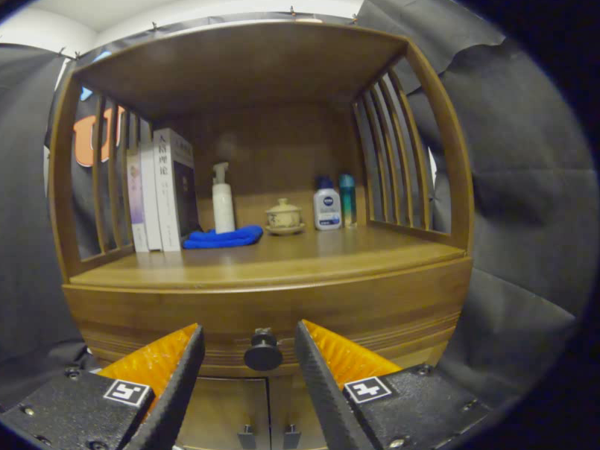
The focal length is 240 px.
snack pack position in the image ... snack pack not visible
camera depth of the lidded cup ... 19.7 inches
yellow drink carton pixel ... no yellow drink carton in view
